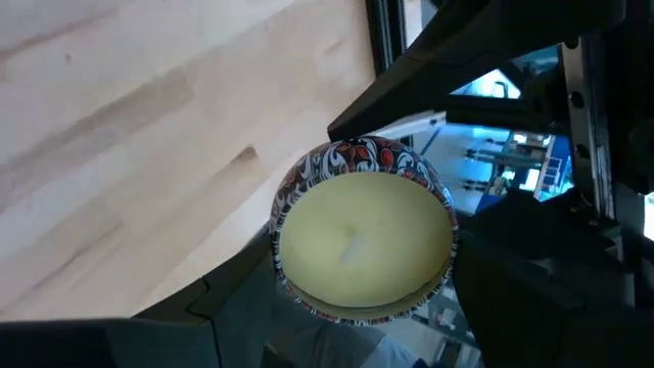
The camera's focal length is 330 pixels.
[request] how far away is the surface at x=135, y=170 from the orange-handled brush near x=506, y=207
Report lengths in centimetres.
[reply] I can't see the orange-handled brush here.
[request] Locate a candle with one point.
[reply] x=364, y=240
